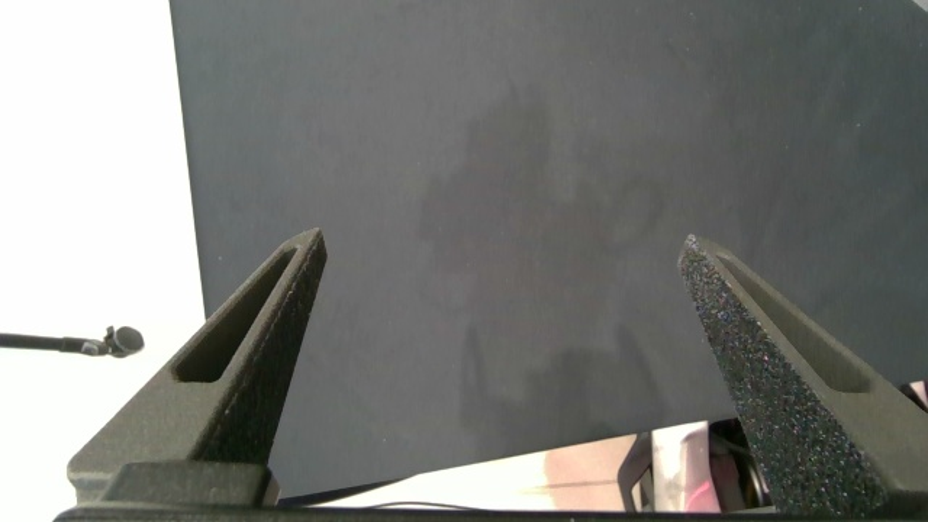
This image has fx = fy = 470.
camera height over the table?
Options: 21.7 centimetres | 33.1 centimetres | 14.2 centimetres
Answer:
33.1 centimetres
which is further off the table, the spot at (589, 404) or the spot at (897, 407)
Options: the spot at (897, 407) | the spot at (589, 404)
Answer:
the spot at (897, 407)
